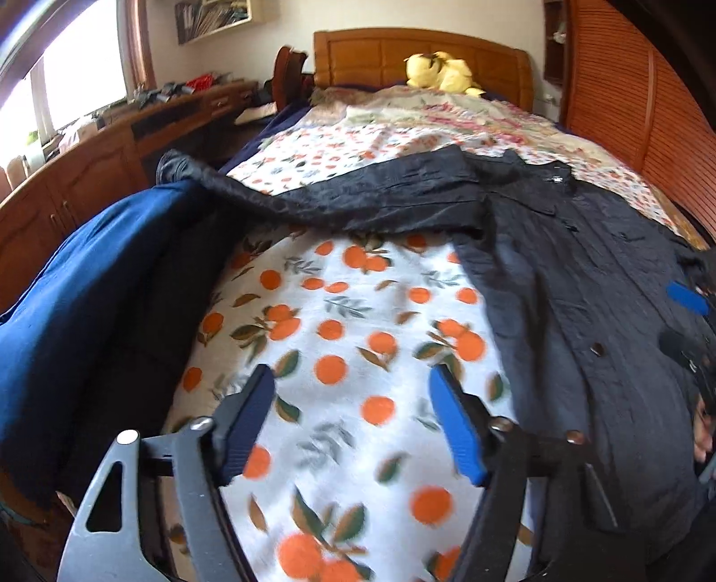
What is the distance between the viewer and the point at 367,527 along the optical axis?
95mm

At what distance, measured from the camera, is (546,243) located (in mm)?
237

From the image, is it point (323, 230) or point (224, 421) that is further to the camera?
point (323, 230)

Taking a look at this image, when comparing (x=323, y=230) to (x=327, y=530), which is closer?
(x=327, y=530)

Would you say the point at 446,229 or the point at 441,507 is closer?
the point at 441,507

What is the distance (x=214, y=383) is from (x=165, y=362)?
4.2 centimetres

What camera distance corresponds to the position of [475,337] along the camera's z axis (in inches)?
7.09

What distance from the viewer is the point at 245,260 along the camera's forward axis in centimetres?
25.9

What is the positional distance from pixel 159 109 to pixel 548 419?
4.227 feet

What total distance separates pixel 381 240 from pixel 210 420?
22.7 cm

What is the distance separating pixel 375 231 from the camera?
266mm

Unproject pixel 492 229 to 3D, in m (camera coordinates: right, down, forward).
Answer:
(0.147, -0.075, 0.256)

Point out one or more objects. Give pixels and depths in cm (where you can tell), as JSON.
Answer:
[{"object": "bed", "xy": [339, 313], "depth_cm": 20.0}, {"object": "folded blue garment", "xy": [67, 305]}]

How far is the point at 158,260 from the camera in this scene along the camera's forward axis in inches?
7.03

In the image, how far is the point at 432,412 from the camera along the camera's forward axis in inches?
5.46

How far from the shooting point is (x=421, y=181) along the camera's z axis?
30.8 centimetres

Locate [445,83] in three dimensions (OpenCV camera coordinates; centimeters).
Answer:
(49.8, -115.6, 106.7)

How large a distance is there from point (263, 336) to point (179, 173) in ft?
0.70
